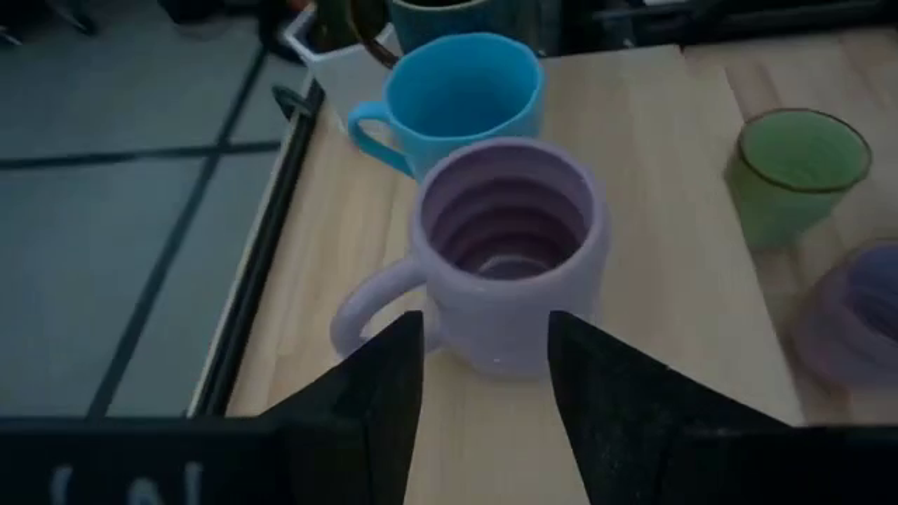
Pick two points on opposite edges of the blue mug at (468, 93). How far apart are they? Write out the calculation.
Real size ≈ 12.0 cm
Edges: (351, 137), (540, 67)
Size in the image = √((540 - 351)² + (137 - 67)²) = 202 px
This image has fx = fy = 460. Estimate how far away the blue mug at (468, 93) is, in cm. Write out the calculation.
Depth = focal length × real size / size in the image = 460 × 12.0 / 202 = 27.3 cm
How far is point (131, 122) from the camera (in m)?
2.31
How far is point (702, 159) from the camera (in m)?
0.31
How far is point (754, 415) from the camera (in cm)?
6.1
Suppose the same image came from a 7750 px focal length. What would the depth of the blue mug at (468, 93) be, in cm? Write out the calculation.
Depth = focal length × real size / size in the image = 7750 × 12.0 / 202 = 460.4 cm
